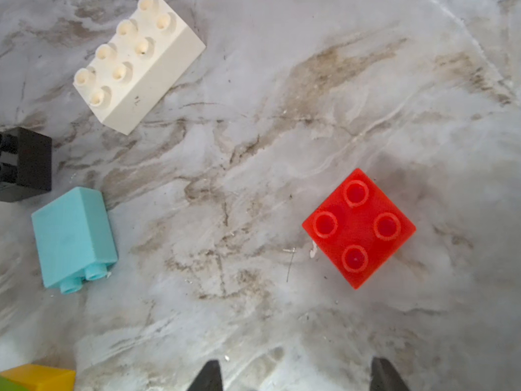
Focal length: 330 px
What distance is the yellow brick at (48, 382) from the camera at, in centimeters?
around 15.7 cm
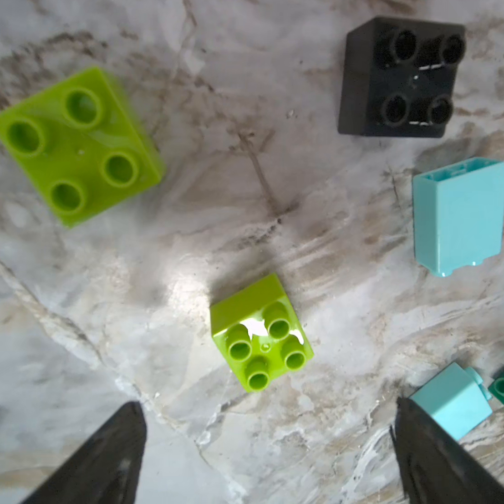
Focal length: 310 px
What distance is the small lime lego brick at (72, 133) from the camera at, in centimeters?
around 8.2 cm
